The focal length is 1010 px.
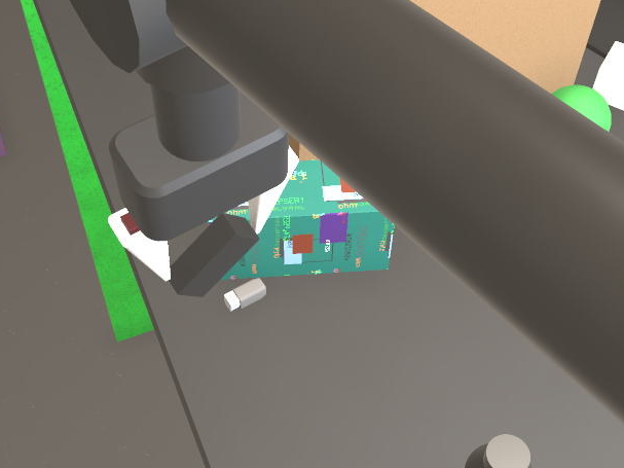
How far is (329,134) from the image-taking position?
363 mm

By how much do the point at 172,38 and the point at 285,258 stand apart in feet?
1.50

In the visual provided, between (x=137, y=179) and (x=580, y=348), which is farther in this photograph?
(x=137, y=179)

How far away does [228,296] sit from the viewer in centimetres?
88.0

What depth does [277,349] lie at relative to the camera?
0.87m

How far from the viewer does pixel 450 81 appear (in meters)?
0.34

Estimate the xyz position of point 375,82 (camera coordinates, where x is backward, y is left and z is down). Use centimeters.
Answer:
(-34.6, -2.2, -5.2)

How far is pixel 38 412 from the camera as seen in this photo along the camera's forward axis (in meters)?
1.83

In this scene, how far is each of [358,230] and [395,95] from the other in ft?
1.72

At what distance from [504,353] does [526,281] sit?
58.0 centimetres

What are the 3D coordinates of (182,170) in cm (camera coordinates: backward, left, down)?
(-57.9, 7.4, -3.7)

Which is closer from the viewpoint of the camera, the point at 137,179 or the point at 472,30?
the point at 137,179

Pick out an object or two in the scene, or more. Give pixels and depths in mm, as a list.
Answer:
- box (212, 255): 703 mm
- plug (245, 294): 880 mm

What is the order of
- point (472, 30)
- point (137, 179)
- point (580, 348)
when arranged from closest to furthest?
1. point (580, 348)
2. point (137, 179)
3. point (472, 30)

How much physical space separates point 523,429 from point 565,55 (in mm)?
365

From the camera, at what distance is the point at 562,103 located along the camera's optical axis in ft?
1.09

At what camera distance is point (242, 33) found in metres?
0.39

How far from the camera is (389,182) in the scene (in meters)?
0.34
